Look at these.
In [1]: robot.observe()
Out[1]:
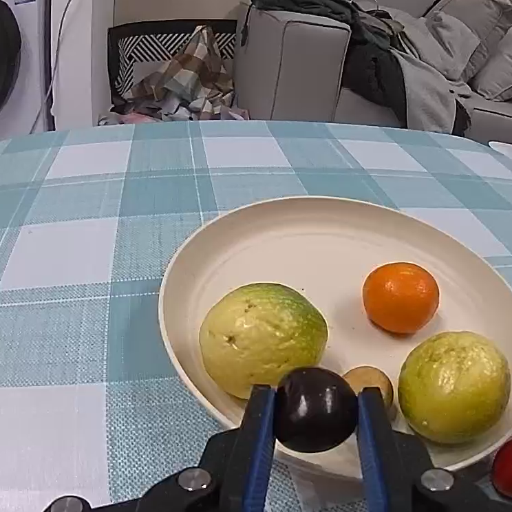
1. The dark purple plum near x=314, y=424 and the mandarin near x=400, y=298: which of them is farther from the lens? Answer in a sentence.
Of the dark purple plum near x=314, y=424 and the mandarin near x=400, y=298, the more distant from the viewpoint is the mandarin.
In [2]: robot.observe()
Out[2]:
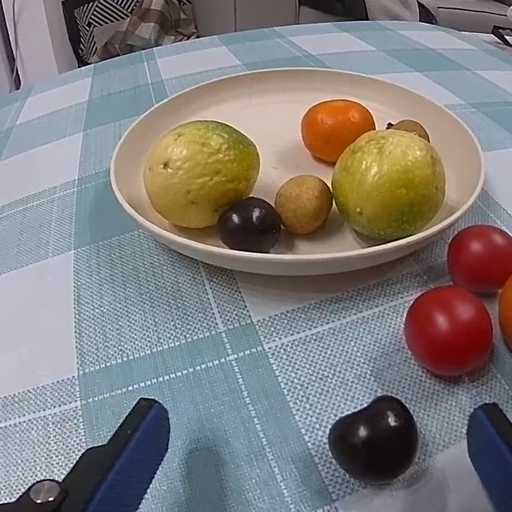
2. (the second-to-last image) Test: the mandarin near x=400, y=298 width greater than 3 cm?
Yes
